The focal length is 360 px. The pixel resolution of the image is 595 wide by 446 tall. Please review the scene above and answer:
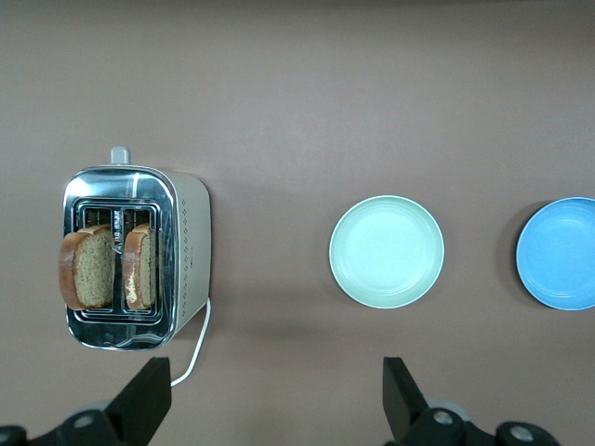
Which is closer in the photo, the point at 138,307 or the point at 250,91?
the point at 138,307

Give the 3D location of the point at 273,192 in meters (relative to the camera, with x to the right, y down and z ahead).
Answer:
(-0.047, -0.061, 0.641)

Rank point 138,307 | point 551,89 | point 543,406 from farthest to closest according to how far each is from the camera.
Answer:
point 543,406
point 551,89
point 138,307

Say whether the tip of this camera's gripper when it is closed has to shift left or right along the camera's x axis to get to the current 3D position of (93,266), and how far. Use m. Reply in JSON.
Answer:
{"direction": "left", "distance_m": 0.257}

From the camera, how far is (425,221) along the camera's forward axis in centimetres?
63.0

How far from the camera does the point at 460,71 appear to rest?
24.20 inches

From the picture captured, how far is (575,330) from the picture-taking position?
0.650 m

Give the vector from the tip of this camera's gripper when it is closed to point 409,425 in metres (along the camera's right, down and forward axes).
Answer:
(0.045, 0.000, -0.051)

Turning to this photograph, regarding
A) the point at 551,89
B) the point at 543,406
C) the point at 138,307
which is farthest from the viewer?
the point at 543,406

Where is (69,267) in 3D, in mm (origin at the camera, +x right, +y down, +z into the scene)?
(-277, 48, 428)

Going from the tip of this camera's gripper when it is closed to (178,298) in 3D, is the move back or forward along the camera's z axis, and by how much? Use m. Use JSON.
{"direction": "forward", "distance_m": 0.324}

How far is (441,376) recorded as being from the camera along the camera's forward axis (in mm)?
664

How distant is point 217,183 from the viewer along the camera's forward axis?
25.26 inches

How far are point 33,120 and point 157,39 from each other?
0.267 m

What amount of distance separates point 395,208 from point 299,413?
0.423 m

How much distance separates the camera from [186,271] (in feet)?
1.683

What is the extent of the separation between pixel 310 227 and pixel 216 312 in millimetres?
235

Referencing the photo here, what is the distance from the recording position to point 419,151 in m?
0.629

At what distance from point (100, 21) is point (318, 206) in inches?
19.58

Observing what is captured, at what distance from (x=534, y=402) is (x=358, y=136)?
59.0 centimetres

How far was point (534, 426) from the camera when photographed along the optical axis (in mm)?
97

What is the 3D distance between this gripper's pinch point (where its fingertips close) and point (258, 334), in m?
0.523

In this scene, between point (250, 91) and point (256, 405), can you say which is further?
point (256, 405)

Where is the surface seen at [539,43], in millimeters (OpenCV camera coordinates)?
(407, -313, 607)

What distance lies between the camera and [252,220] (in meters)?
0.646

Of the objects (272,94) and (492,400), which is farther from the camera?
(492,400)
